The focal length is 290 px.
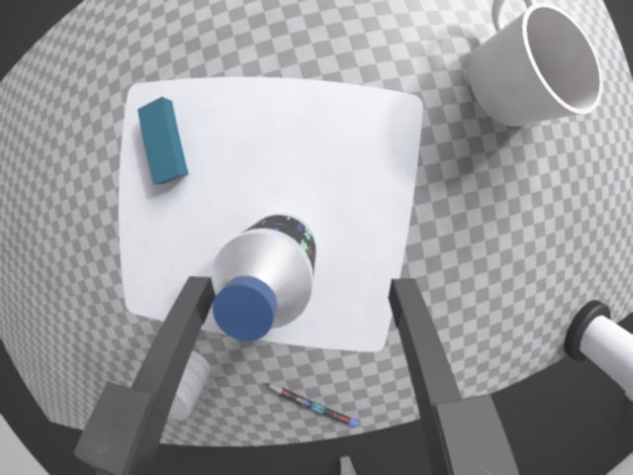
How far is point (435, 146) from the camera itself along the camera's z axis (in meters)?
0.237

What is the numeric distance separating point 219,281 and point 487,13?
1.154ft

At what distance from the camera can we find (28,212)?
0.262m

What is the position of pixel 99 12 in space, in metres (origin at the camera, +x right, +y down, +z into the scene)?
(-0.266, -0.276, 0.207)

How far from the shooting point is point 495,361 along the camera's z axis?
283mm

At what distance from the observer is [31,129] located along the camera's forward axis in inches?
9.38

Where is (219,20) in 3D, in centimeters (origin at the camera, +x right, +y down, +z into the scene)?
(-9.4, -21.1, 21.6)

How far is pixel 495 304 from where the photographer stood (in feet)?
0.876

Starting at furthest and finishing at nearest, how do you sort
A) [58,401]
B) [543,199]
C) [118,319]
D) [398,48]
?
[58,401] → [118,319] → [543,199] → [398,48]

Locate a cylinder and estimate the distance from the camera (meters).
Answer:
(190, 387), 0.242 meters

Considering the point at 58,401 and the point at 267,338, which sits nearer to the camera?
the point at 267,338

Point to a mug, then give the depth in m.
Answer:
[517,76], 0.155 m

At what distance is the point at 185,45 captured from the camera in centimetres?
22.2

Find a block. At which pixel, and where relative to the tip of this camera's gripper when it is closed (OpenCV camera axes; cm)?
[162,142], offset (-12.7, -11.2, 6.8)

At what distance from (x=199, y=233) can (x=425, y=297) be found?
0.227 meters

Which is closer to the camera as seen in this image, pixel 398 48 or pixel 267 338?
pixel 398 48

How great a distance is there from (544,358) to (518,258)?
0.171 metres

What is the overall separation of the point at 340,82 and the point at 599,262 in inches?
15.46

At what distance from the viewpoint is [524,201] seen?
0.798ft

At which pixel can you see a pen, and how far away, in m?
(314, 406), 0.289 m

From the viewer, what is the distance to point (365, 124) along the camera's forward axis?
0.772 ft

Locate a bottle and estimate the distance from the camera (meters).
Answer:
(264, 276), 0.144 meters
